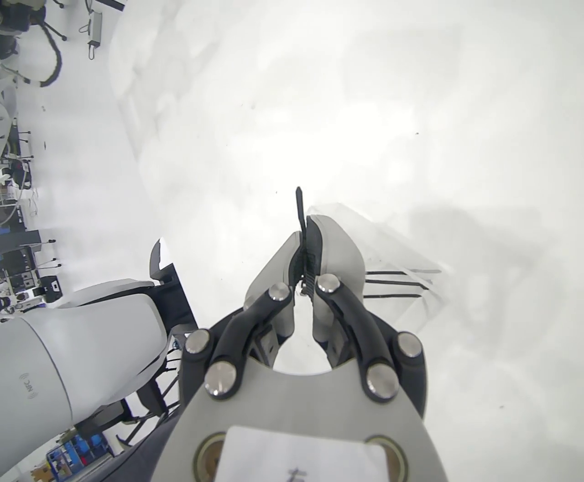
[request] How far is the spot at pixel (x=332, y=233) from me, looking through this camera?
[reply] About 108 millimetres
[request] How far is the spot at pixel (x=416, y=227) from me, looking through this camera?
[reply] About 143 millimetres
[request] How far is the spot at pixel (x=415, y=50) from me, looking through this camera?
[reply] About 126 millimetres
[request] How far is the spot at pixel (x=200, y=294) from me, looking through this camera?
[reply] About 293 millimetres
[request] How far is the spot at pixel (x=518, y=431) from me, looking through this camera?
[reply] About 128 millimetres
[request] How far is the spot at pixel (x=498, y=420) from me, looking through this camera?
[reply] About 134 millimetres
